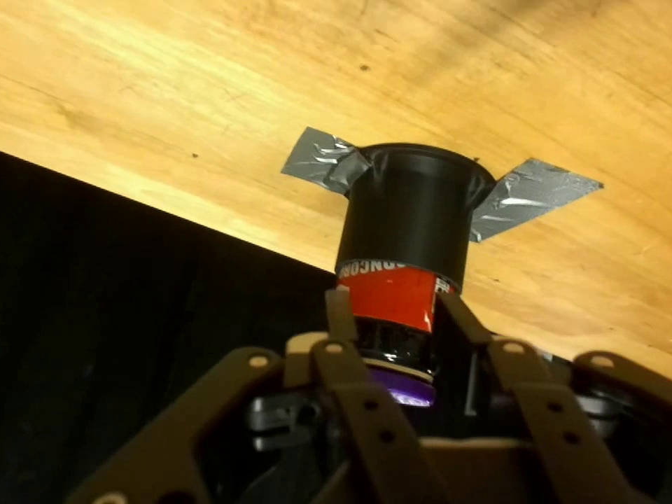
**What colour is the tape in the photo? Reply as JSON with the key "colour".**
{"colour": "silver"}

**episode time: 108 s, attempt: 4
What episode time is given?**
108 s

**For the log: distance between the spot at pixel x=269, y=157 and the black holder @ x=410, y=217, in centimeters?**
11.4 centimeters

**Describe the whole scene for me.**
A dark gripper reaches in from the bottom of the view towards a cylindrical object with a red and black label and a purple end. The object sits in a black cylindrical holder that is taped to a light wooden surface. The area beyond the edge of the wood is very dark.

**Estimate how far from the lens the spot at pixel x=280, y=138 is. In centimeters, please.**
32.7 centimeters

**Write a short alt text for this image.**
A robot gripper reaches around a cylindrical object sitting in a holder taped to a wooden surface.

